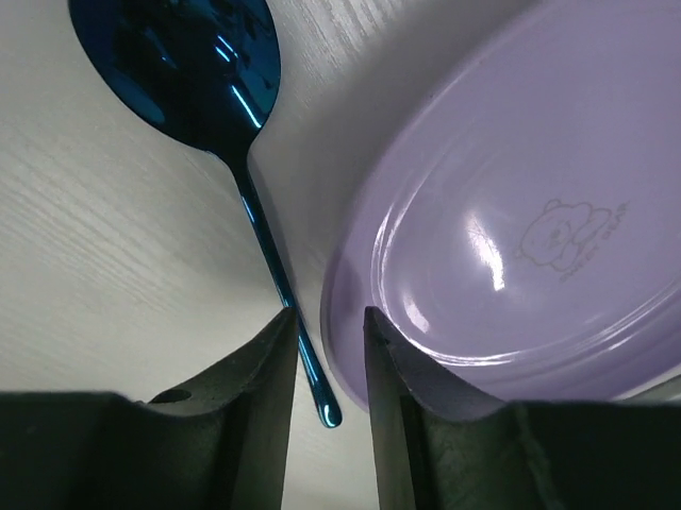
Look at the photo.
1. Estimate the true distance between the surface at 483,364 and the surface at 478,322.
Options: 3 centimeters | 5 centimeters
3 centimeters
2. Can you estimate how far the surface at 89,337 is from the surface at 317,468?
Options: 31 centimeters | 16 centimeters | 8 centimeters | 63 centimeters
16 centimeters
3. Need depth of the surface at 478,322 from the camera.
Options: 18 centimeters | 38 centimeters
18 centimeters
